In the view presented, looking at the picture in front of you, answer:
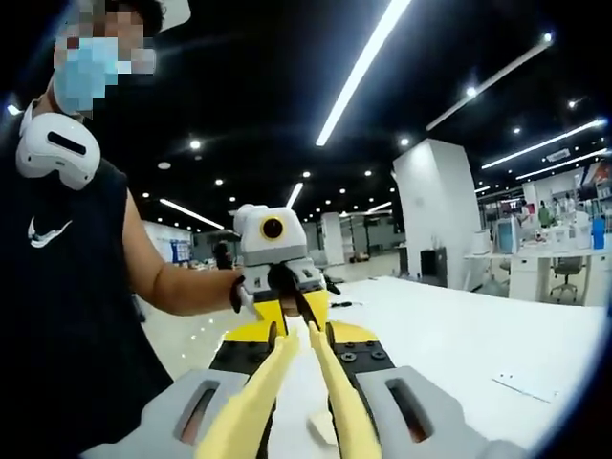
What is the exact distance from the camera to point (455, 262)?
2231 millimetres

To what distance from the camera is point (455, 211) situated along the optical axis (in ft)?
7.58

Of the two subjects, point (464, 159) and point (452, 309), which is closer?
point (452, 309)

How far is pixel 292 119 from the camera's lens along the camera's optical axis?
2.35 meters

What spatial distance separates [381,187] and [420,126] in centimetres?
250.6

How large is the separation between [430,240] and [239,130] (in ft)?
10.48

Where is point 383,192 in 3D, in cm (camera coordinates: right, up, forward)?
(210.5, 106.7, 484.9)

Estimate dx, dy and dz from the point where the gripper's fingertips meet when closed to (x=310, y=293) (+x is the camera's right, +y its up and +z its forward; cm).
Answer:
(-0.4, 0.0, 5.7)

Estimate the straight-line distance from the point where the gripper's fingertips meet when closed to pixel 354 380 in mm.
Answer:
73

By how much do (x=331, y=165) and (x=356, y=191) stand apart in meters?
1.51

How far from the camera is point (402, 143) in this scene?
9.038 ft

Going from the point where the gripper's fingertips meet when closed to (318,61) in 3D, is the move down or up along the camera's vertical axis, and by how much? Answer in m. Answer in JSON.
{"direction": "up", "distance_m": 1.718}

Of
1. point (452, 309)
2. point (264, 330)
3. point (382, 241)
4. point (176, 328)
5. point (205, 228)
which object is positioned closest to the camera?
point (264, 330)

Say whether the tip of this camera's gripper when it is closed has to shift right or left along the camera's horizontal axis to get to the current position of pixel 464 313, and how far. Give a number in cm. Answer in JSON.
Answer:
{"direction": "right", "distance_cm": 76.6}

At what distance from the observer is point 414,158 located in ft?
9.12

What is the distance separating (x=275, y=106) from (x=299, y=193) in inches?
113.12

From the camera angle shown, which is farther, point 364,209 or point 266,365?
point 364,209

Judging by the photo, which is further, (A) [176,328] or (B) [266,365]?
(A) [176,328]

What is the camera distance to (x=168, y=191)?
12.501 feet

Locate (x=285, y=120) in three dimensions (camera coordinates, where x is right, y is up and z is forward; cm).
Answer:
(-22.1, 149.5, 237.4)

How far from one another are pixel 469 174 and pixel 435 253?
1609mm

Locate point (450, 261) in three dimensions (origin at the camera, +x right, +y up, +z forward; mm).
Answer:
(2092, -386, 2272)

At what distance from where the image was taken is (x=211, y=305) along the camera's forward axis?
316mm

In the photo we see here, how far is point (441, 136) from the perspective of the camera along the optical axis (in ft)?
8.28

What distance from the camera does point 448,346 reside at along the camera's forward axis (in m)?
0.50

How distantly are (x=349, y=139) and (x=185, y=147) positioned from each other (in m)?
2.56

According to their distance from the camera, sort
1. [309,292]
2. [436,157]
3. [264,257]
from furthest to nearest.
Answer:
[436,157] → [264,257] → [309,292]
